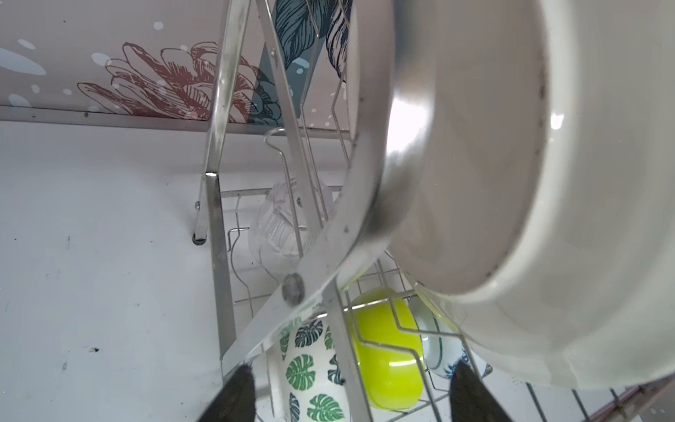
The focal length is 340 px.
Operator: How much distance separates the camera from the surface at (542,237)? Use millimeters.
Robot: 83 millimeters
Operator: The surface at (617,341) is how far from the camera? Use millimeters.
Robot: 79 millimeters
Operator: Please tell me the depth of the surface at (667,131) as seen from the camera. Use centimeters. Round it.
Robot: 6 centimeters
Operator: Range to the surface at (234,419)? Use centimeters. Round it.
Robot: 8 centimeters
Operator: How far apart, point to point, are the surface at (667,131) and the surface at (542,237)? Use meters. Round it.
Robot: 0.03 meters
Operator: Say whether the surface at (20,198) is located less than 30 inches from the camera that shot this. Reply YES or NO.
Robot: YES
